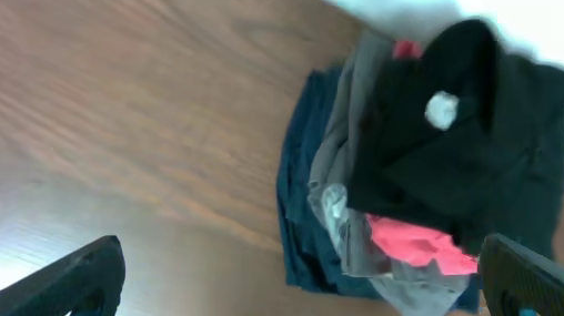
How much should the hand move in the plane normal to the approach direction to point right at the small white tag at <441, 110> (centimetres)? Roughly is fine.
13 cm right, then 5 cm down
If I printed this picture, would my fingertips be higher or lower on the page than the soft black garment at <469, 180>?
lower
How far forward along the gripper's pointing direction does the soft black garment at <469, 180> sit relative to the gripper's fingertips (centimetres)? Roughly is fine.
20 cm
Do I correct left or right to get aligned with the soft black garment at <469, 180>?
right
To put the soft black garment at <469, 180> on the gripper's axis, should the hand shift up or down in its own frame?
down
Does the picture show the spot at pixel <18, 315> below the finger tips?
yes
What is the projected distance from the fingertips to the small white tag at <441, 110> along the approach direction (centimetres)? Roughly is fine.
25 cm
